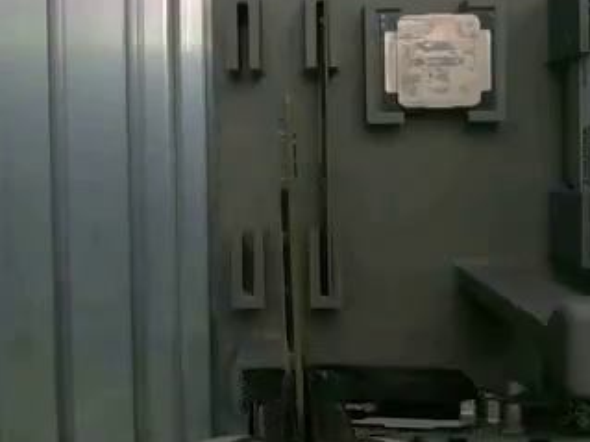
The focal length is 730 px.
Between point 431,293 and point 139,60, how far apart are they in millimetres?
183

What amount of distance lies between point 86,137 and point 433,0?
7.19 inches

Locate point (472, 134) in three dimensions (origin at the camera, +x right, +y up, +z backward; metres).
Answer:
(0.085, 0.042, -0.352)

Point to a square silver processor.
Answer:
[435,63]

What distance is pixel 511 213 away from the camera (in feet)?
1.169

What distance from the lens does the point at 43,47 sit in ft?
1.157

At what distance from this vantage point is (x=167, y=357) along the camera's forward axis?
1.200 ft

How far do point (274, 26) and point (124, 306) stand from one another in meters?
0.157

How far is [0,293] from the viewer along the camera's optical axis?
36.2 centimetres

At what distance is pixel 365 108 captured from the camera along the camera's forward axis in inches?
13.80

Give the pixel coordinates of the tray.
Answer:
(439, 217)

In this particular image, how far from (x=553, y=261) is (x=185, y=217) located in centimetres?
17.9

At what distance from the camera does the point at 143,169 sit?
1.175 feet

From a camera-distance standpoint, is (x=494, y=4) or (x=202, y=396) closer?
(x=494, y=4)

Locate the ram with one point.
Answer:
(291, 254)

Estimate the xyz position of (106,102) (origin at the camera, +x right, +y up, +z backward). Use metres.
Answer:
(-0.094, 0.059, -0.355)

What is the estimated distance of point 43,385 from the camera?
0.366 metres

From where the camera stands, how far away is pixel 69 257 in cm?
36.1
